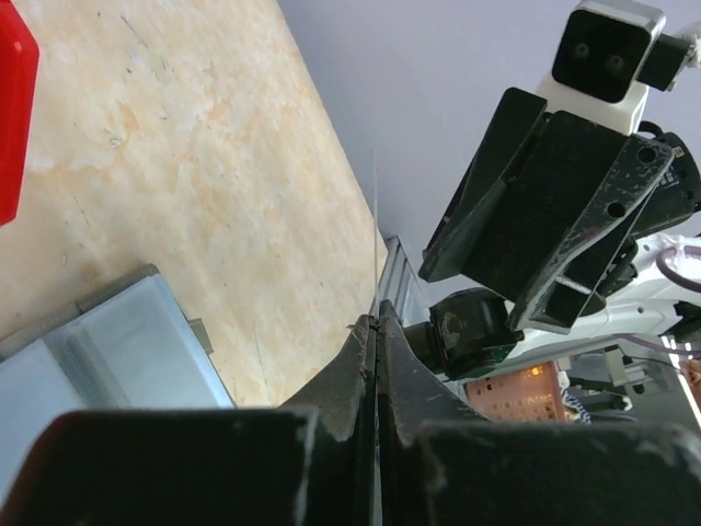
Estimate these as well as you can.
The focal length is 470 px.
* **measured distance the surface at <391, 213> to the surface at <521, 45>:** 324 mm.
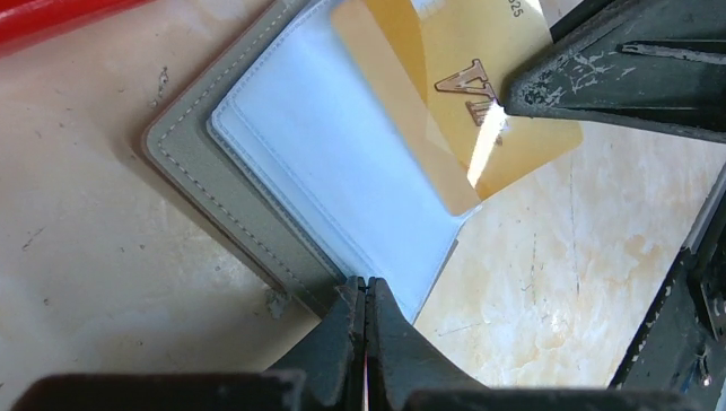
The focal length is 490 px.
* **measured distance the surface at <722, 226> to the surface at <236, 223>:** 384 mm.
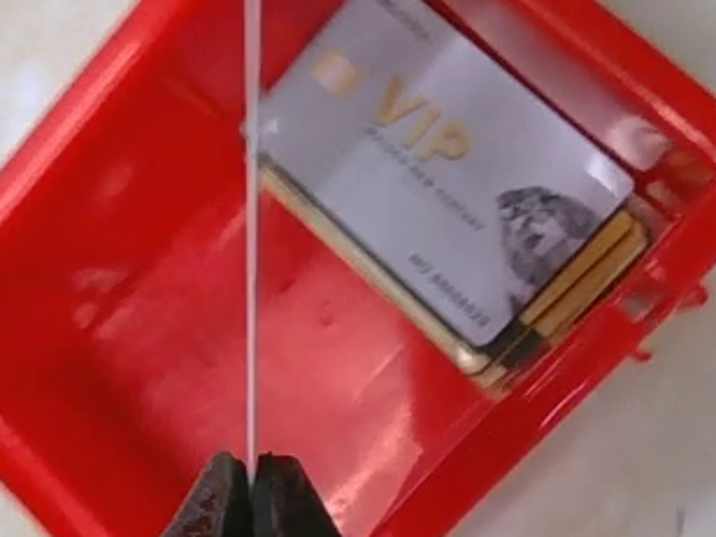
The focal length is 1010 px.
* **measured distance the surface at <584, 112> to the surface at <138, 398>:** 144 mm.
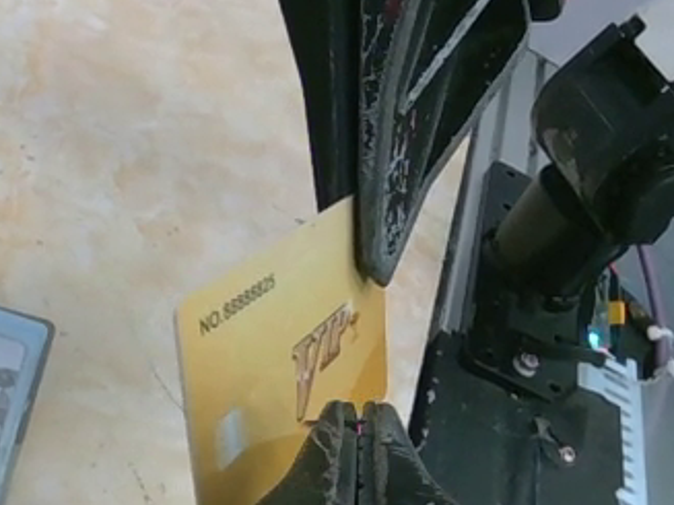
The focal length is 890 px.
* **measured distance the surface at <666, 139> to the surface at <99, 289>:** 272 mm.
